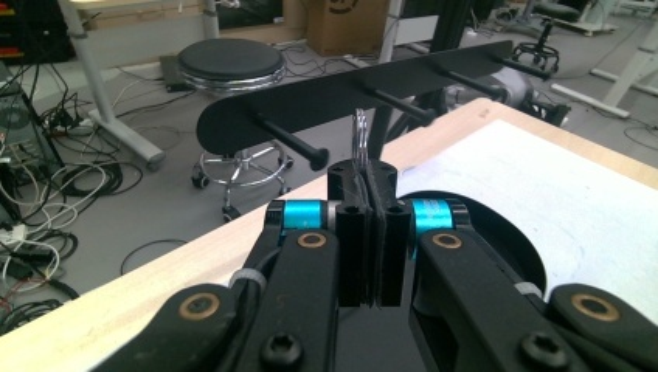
Could you estimate how far point column 176, row 211 is from the camera, in millimetres?
1185 mm

how far apart point column 190, row 231 and point column 38, row 202
Give it in millimetres.
531 mm

farther from camera: point column 132, row 180 or point column 559, row 141?
point column 132, row 180

I'd like to know which is nearer the camera: point column 62, row 137 or point column 38, row 202.
point column 38, row 202

Which is further into the scene, point column 424, row 208 or point column 190, row 231?
point column 190, row 231

If you stretched a string from point column 559, row 141 straight to point column 176, row 211, how long would it be, in millimetres?
1129 mm

